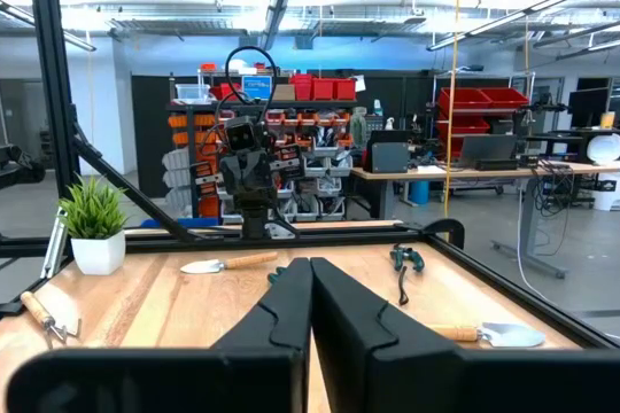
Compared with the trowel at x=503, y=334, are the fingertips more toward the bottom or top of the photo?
top

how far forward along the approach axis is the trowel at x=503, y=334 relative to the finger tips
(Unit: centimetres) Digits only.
26.9

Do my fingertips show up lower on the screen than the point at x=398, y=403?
no

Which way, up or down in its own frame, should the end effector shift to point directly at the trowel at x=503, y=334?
down

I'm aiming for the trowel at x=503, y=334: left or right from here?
right

